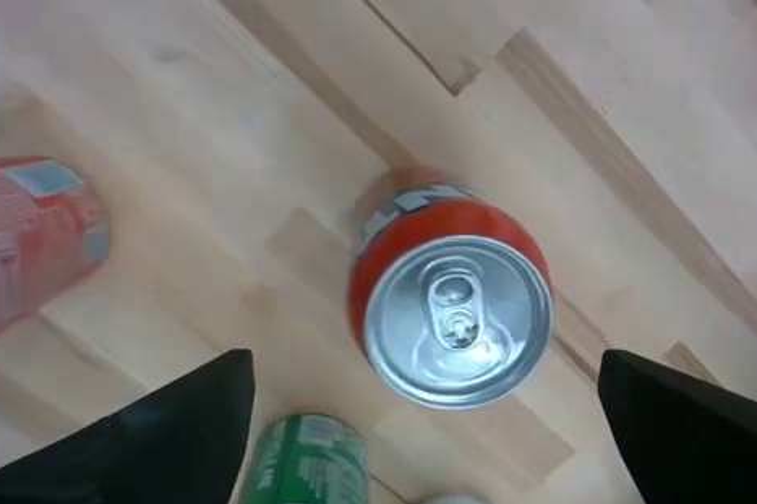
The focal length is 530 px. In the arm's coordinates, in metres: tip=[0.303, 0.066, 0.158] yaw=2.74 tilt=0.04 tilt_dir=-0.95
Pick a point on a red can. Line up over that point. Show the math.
Red can: at (451, 292)
Going straight down, the gripper lands at: (433, 305)
Offset right in the picture ≈ 0.004 m
Offset up in the picture ≈ 0.003 m
Picture right, in the arm's axes = (cos(yaw), sin(yaw)) = (cos(2.74), sin(2.74)) = (-0.920, 0.391)
Picture up, in the arm's axes = (-sin(yaw), cos(yaw)) = (-0.391, -0.920)
Move = offset right * picture right + offset up * picture up = 0.004 * (-0.920, 0.391) + 0.003 * (-0.391, -0.920) = (-0.005, -0.001) m
New position = tip + move = (0.303, 0.066) + (-0.005, -0.001) = (0.298, 0.065) m
Distance to move = sqrt((-0.005)^2 + (-0.001)^2) = 0.005 m
Lined up before the move (within 0.02 m)? 0.005 < 0.02, so yes
